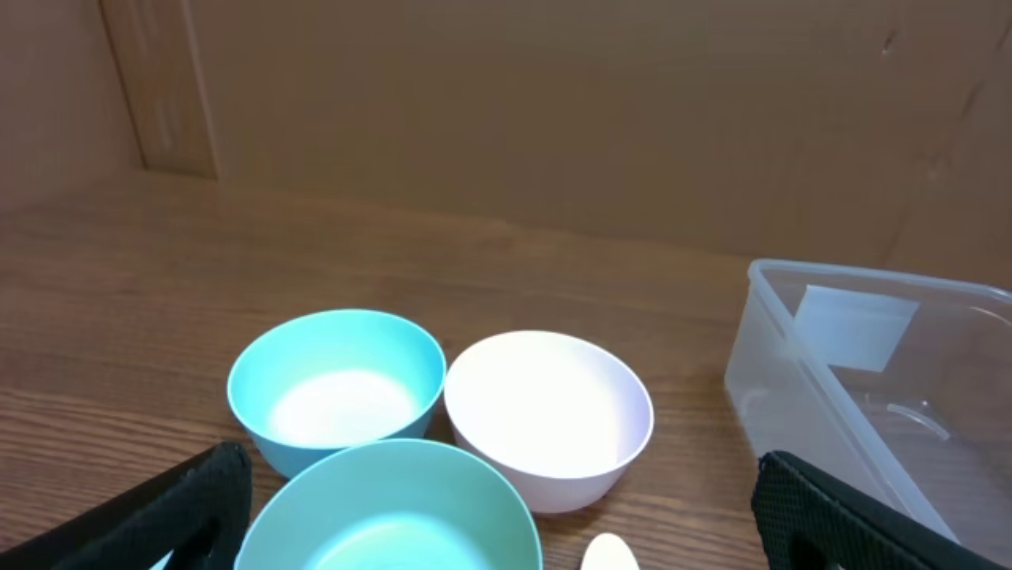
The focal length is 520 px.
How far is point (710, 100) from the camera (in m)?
0.527
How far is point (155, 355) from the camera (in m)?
0.355
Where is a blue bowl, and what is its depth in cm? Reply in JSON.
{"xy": [402, 504], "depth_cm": 25.7}
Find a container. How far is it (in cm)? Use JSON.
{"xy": [870, 374], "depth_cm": 38.5}
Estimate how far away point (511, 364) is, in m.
0.344
